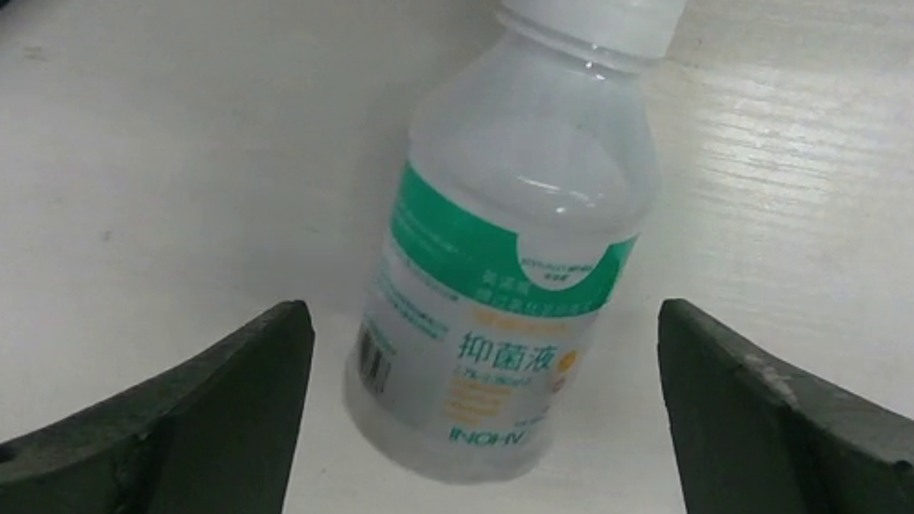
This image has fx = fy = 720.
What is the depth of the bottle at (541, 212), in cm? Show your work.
True size ~ 4.1 cm
Edges: (407, 165), (633, 245)
Size in the image = sqrt((633 - 407)**2 + (245 - 165)**2) = 240 px
Depth = focal length * true size / size in the image = 720 * 4.1 / 240 = 12.3 cm
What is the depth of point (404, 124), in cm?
15.3
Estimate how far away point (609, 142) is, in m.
0.113
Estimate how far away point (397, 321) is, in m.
0.128
